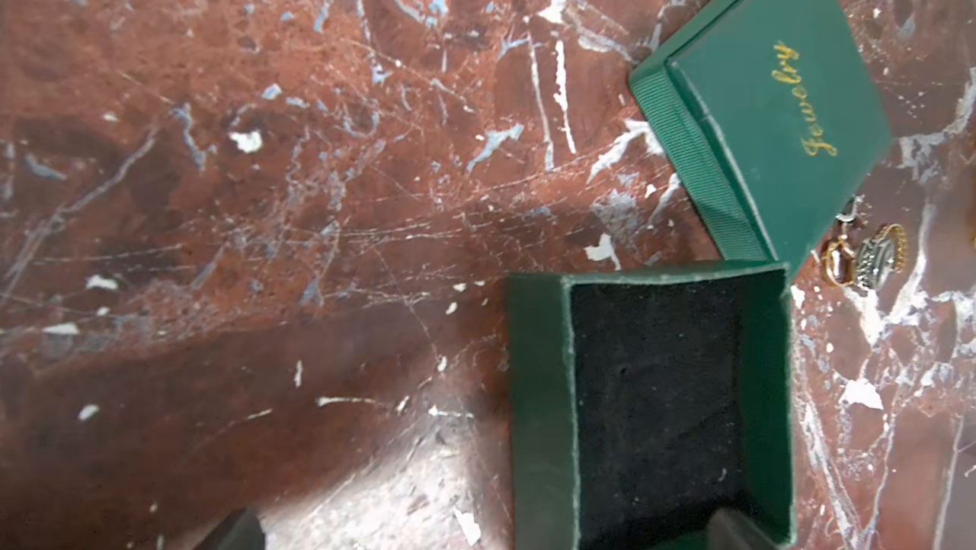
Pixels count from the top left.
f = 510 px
- L/R of the box at column 648, row 357 w.r.t. gripper: Right
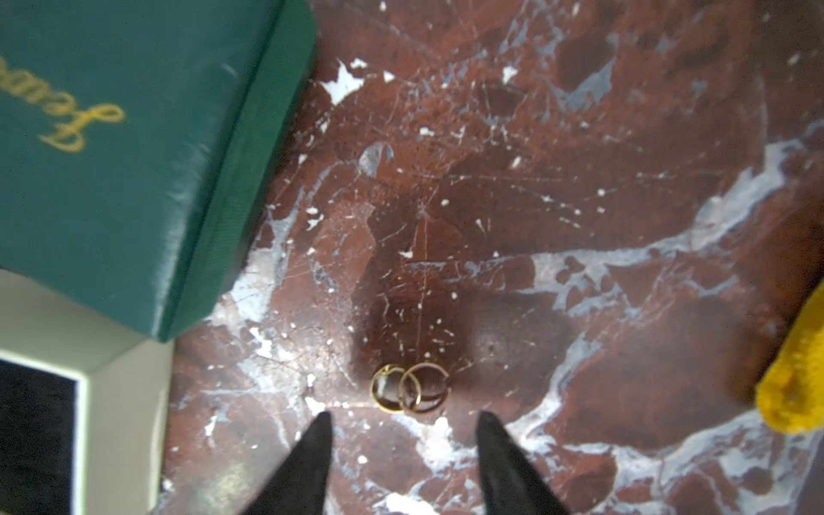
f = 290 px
- L/R of the cream cardboard box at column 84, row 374 w.r.t. gripper: Left
